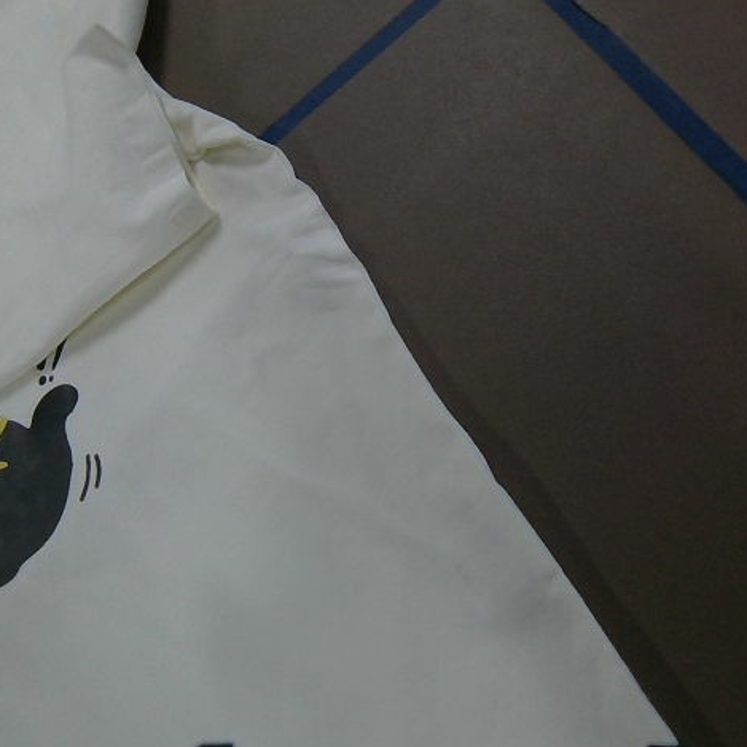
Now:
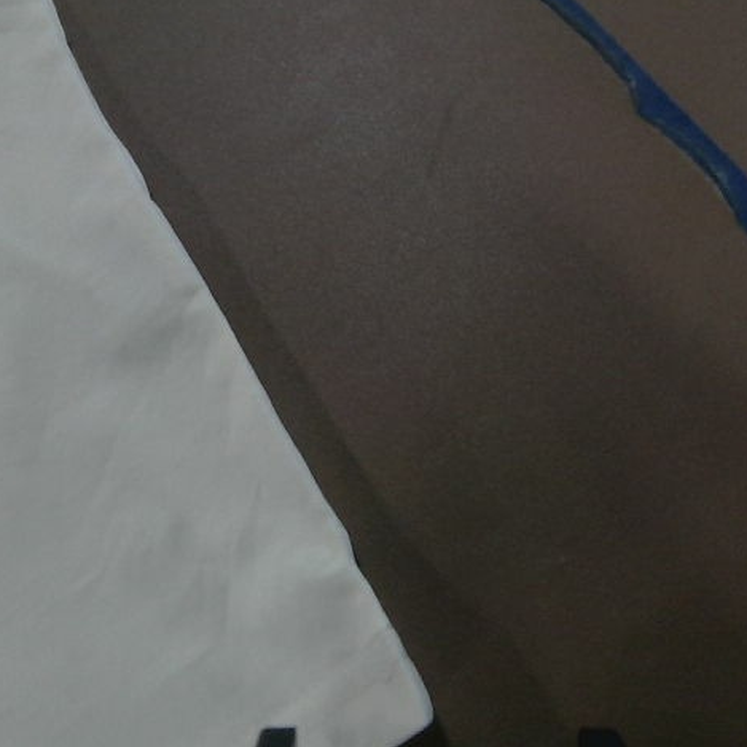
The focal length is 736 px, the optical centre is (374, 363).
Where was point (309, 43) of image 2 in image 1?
[616, 329]
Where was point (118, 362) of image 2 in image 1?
[494, 632]
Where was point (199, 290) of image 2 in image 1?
[557, 575]
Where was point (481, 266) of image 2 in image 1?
out of view
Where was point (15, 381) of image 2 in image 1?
[407, 639]
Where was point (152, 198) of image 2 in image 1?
[494, 476]
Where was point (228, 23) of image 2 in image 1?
[535, 306]
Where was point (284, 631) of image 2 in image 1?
out of view
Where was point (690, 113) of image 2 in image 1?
out of view
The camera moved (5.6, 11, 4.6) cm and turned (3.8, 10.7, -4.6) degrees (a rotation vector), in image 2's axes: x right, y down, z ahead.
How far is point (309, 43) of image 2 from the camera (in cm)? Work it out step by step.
Same point in image 1: (616, 329)
Lens distortion: small
With the camera's turn undone = (616, 329) rotated by (-3.8, -10.7, 4.6) degrees = (471, 392)
Parallax in y = 392 - 43 = 349 px
Pixels from centre = 392 - 363 = 29 px
Depth = (focal length * move down - pixels from centre * move ahead) / parallax = (736 * 11 - 29 * 4.6) / 349 = (8096 - 133.4) / 349 = 7962.6 / 349 = 22.8 cm
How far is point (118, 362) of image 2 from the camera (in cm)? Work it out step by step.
Same point in image 1: (494, 632)
Lens distortion: small
With the camera's turn undone = (494, 632) rotated by (-3.8, -10.7, 4.6) degrees = (333, 689)
Parallax in y = 689 - 362 = 327 px
Pixels from centre = 689 - 363 = 326 px
Depth = (focal length * move down - pixels from centre * move ahead) / parallax = (736 * 11 - 326 * 4.6) / 327 = (8096 - 1499.6) / 327 = 6596.4 / 327 = 20.2 cm
